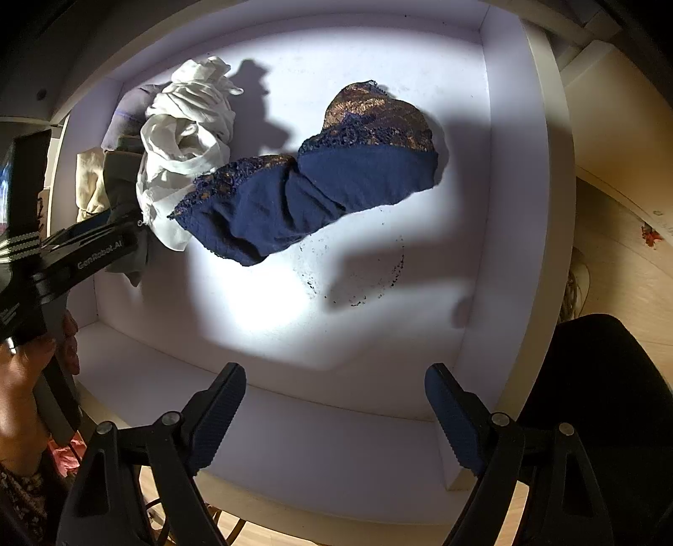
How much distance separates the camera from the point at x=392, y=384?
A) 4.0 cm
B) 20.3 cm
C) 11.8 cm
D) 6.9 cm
B
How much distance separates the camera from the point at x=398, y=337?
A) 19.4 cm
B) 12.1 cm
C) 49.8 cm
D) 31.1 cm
A
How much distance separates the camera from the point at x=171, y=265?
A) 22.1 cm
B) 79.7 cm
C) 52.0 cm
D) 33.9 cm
A
